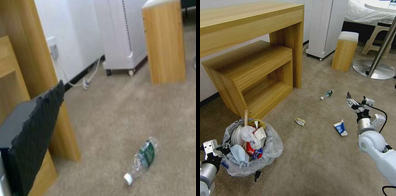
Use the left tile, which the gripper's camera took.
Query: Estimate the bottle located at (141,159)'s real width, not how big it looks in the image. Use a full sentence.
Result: Edge to edge, the bottle located at (141,159) spans 2.6 inches.
